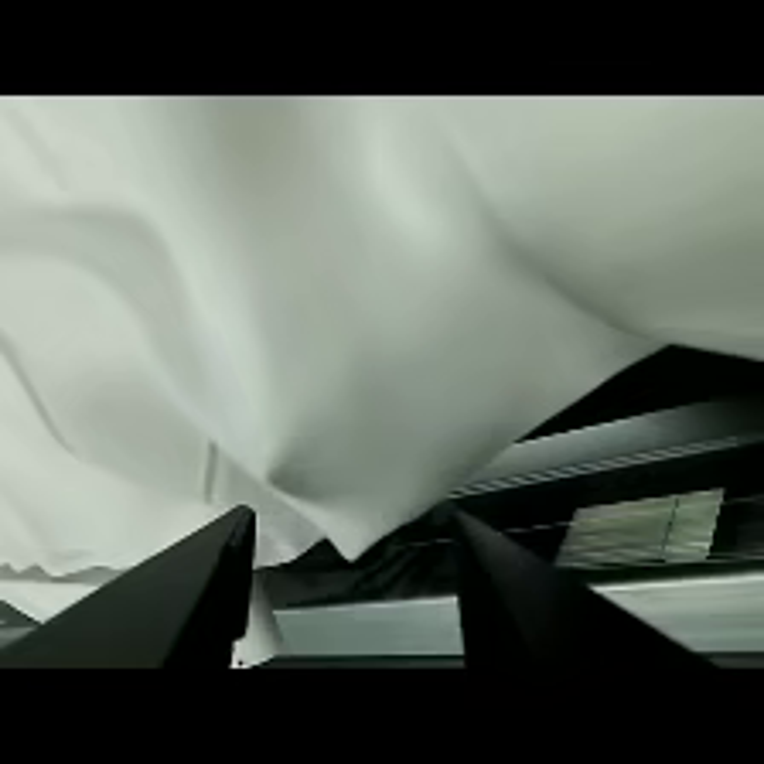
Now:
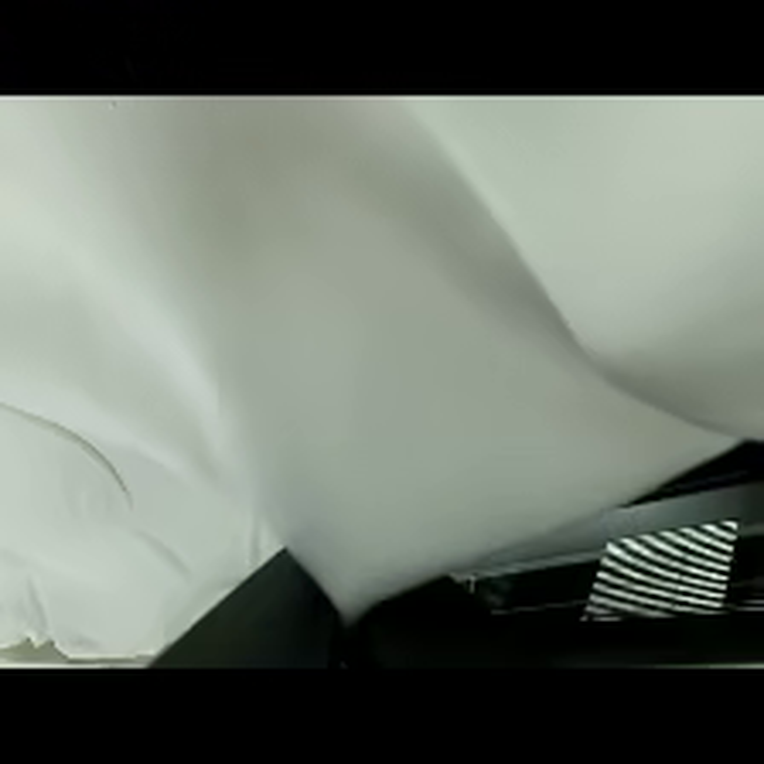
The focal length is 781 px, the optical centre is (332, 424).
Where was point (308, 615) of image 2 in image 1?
on the gripper
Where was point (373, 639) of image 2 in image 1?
on the gripper
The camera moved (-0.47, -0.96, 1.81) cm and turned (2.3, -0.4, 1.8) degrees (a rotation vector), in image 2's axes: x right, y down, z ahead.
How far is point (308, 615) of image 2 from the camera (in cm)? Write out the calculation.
Match in image 1: it moves with the camera, so can't triangulate
Depth ≈ 14.3 cm
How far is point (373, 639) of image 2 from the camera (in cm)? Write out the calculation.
Match in image 1: it moves with the camera, so can't triangulate
Depth ≈ 13.4 cm
